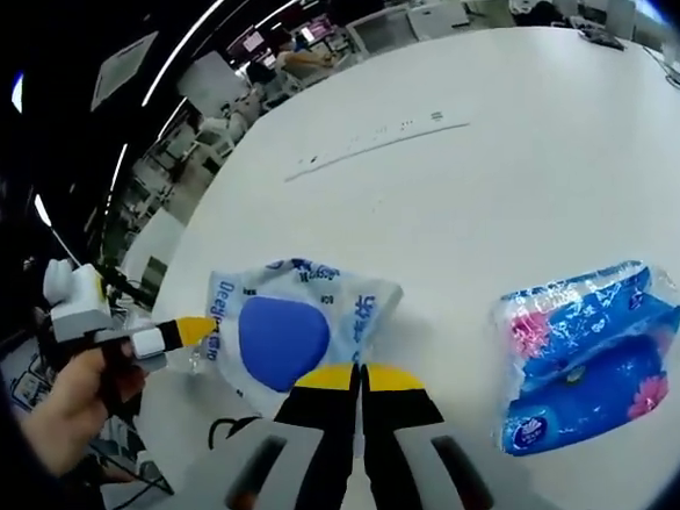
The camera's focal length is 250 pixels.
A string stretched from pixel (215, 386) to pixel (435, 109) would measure 47.1 centimetres.
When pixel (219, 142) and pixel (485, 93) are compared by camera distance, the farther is pixel (219, 142).
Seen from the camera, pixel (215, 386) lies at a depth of 24.4 centimetres.
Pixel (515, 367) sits 8.5 centimetres from the camera.
